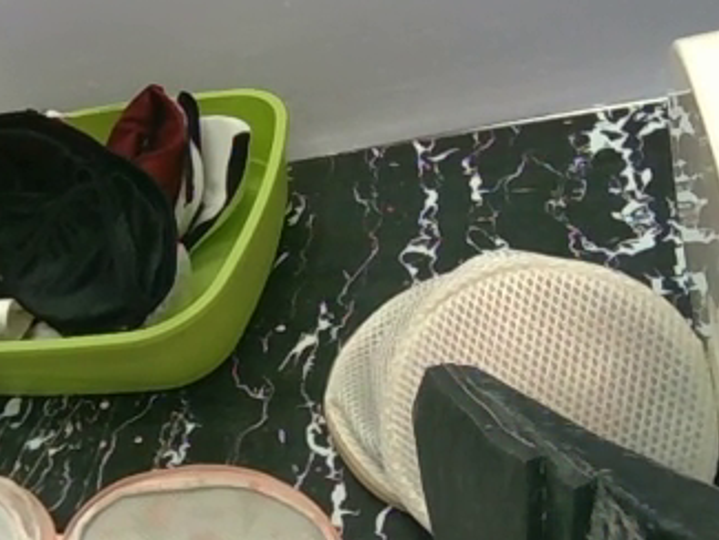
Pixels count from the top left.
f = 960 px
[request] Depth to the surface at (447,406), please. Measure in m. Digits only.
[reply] 0.139
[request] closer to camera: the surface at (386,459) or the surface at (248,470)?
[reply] surface at (386,459)
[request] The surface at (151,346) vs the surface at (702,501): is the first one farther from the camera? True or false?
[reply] true
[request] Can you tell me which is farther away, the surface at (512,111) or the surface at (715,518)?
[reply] surface at (512,111)
